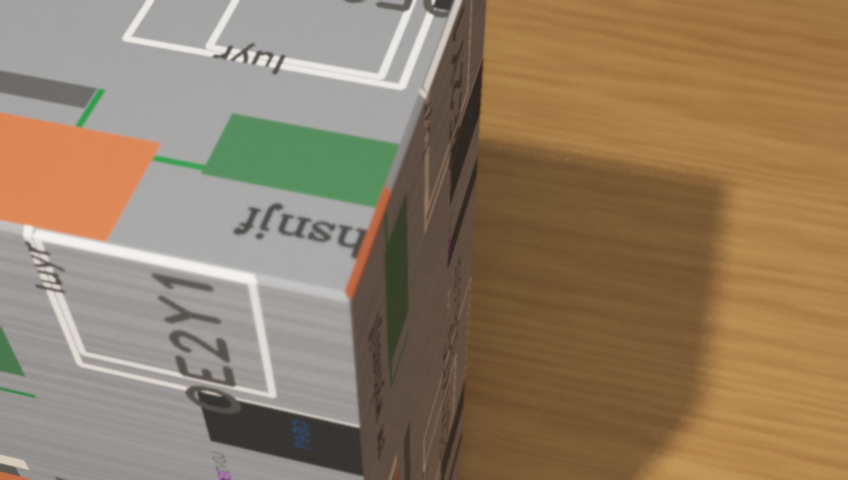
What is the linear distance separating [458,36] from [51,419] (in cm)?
7.8

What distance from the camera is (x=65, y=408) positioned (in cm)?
15.5

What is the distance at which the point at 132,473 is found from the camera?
16.6cm

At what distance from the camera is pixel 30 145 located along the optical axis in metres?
0.133

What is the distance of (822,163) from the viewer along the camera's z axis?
386 mm

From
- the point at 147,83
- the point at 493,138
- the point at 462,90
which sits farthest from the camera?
the point at 493,138

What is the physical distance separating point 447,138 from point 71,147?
0.177 feet

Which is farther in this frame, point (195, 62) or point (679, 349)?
point (679, 349)

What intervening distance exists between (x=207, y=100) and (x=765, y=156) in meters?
0.288

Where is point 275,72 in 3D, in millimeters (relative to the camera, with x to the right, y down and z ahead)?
(-18, -21, 141)

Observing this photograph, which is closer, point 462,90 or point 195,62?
point 195,62

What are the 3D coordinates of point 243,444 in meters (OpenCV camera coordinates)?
(-0.024, 0.027, 0.150)

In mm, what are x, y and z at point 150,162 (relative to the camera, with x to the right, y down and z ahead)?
(-32, -9, 131)

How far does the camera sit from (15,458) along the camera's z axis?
0.567 ft

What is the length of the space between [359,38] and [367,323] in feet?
0.126

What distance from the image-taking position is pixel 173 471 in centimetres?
16.2

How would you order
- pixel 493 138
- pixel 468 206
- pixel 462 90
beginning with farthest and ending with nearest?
1. pixel 493 138
2. pixel 468 206
3. pixel 462 90

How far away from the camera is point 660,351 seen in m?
0.336

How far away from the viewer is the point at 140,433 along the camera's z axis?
0.155 metres

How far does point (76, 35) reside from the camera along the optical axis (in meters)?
0.146

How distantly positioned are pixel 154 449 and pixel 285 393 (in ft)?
0.103

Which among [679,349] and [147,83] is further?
[679,349]
